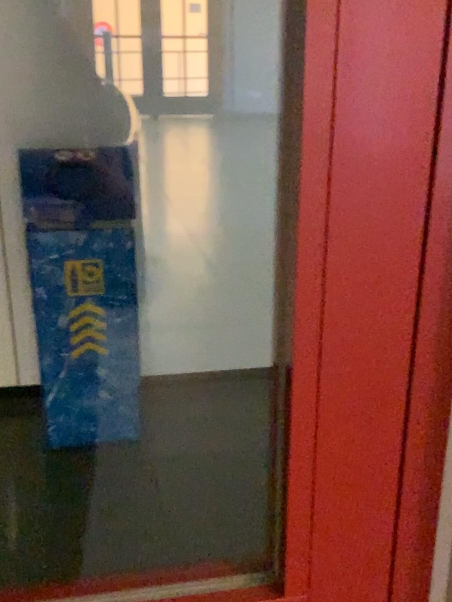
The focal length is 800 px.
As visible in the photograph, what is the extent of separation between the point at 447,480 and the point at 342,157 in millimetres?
282

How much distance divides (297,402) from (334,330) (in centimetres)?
6

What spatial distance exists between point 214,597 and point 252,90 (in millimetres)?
2804

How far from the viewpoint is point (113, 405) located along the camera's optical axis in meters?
2.93

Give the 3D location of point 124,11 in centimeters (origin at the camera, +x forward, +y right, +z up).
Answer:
(300, -37, 106)

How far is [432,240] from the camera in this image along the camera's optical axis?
0.57 meters

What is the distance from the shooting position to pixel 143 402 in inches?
133

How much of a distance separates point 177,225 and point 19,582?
1560mm

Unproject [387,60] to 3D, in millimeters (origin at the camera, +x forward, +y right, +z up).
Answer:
(518, 103, 153)

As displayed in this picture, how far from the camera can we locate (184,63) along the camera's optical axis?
10.2ft

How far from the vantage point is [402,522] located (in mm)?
644

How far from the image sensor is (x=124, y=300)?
2158 mm

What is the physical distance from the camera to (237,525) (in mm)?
2617

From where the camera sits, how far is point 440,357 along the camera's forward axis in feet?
1.97

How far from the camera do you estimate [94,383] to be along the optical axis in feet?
9.48

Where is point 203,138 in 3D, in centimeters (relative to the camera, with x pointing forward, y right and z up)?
(323, -9, 64)

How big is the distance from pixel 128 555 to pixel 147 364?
3.89 ft

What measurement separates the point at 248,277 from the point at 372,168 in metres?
2.96
